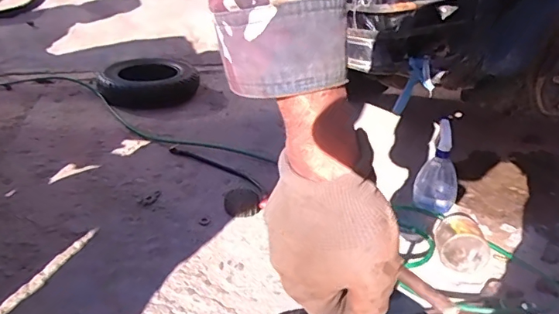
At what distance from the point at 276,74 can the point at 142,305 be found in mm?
599

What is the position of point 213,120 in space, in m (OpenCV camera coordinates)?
(-0.200, -0.110, 1.416)

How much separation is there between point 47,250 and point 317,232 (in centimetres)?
72.5

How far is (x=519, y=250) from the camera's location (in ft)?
3.084

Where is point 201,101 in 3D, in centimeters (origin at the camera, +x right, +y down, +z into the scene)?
(-26.5, -18.7, 159.8)

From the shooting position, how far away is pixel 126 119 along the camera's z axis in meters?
1.418

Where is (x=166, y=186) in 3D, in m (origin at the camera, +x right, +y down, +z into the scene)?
(-0.263, 0.068, 1.093)

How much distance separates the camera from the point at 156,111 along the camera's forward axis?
149.1 cm

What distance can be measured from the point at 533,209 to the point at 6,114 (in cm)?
142.2

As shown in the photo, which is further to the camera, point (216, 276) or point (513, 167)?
point (513, 167)

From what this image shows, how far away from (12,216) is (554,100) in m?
1.131

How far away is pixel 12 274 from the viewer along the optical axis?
2.615 feet

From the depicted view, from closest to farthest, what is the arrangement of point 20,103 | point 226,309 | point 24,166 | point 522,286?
1. point 226,309
2. point 522,286
3. point 24,166
4. point 20,103

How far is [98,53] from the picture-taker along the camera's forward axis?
6.185 feet

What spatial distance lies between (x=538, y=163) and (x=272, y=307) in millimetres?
844

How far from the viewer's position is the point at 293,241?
31.5 cm

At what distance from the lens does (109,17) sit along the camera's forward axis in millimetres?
2165

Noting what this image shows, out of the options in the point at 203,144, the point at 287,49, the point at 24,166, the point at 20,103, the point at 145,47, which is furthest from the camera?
the point at 145,47

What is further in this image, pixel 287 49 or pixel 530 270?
pixel 530 270

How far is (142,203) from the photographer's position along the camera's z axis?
102.9 cm

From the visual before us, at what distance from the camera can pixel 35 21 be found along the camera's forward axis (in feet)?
6.554

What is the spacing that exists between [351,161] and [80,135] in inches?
46.44

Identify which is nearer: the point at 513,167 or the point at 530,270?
the point at 530,270
